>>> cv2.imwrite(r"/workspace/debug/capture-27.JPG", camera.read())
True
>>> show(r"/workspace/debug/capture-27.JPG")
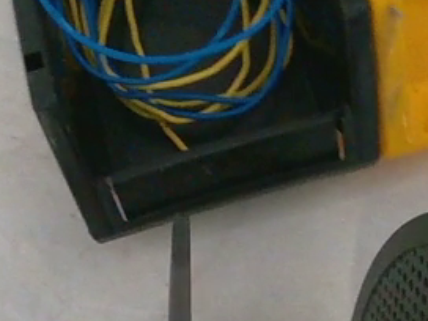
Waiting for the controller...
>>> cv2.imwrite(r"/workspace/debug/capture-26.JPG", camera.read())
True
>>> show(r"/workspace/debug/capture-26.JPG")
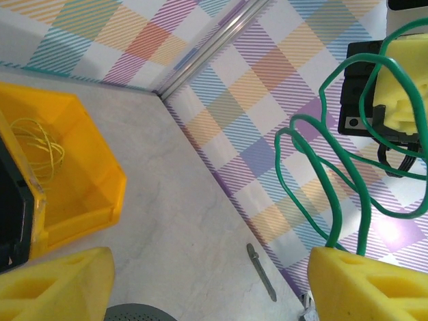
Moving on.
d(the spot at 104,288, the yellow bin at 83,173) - 0.31 meters
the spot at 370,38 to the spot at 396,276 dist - 0.75 meters
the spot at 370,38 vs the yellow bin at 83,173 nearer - the yellow bin at 83,173
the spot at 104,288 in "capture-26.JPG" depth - 0.09 meters
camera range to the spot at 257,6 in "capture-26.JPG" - 0.70 meters
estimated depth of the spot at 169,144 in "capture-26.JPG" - 0.66 meters
